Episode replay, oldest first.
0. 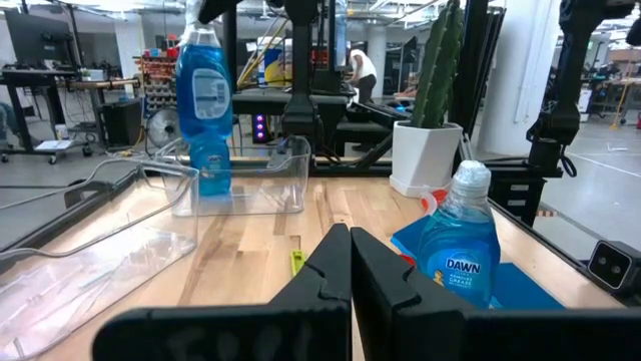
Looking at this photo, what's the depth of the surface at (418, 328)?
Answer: The depth is 5.1 cm.
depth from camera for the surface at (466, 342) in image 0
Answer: Close to 3.8 cm.
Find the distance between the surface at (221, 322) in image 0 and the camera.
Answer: Roughly 3.6 cm from the viewpoint.
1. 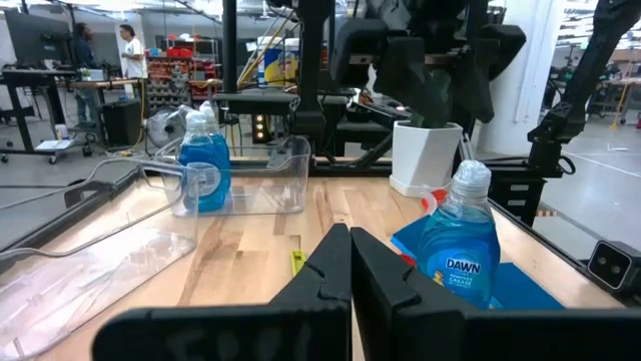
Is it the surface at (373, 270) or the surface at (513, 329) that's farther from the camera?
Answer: My answer is the surface at (373, 270).
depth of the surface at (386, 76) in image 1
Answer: Roughly 28.9 cm from the viewpoint.
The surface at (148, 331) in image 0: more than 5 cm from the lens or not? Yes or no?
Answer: No
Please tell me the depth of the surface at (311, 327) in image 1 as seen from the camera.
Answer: Approximately 3.6 cm.
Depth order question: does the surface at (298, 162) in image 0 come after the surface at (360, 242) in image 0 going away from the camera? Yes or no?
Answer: Yes
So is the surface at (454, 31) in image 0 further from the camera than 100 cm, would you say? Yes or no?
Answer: No
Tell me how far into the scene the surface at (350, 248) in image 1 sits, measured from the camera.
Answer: Its depth is about 8.6 cm.
